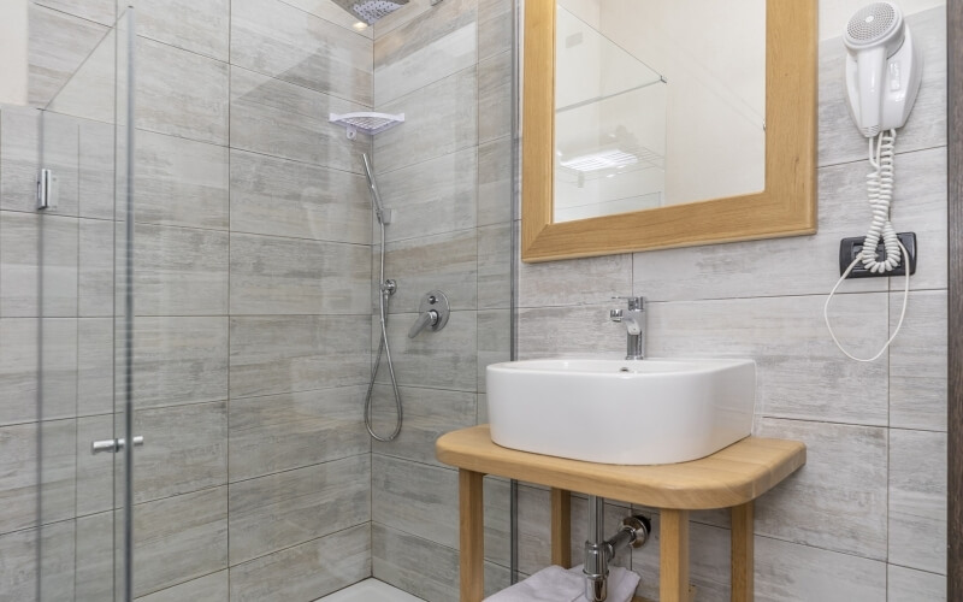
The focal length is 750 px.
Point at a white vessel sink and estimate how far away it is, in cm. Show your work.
Position in the image: (620, 407)
Opposite edges: (490, 407), (752, 407)
Span in pixels = 752 - 490 = 262 px
Real span: about 39.3 cm
Depth = focal length * real span / span in pixels = 750 * 39.3 / 262 = 112.5 cm
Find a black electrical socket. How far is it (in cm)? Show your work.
Position in the image: (862, 271)
Opposite edges: (839, 259), (915, 254)
Span in pixels = sqrt((915 - 839)^2 + (259 - 254)^2) = 76 px
Real span: about 12.0 cm
Depth = focal length * real span / span in pixels = 750 * 12.0 / 76 = 118.4 cm
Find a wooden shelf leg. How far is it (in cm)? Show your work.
Position in the image: (561, 527)
Opposite edges: (560, 489), (562, 566)
Span in pixels = sqrt((562 - 560)^2 + (566 - 489)^2) = 77 px
Real span: about 15.1 cm
Depth = focal length * real span / span in pixels = 750 * 15.1 / 77 = 147.1 cm
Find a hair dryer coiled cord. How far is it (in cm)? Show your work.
Position in the image: (878, 234)
Opposite edges: (866, 359), (890, 130)
Span in pixels = sqrt((890 - 866)^2 + (359 - 130)^2) = 230 px
Real span: about 35.3 cm
Depth = focal length * real span / span in pixels = 750 * 35.3 / 230 = 115.1 cm
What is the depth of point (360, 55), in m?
1.572
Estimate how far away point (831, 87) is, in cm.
122.6
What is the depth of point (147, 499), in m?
1.233
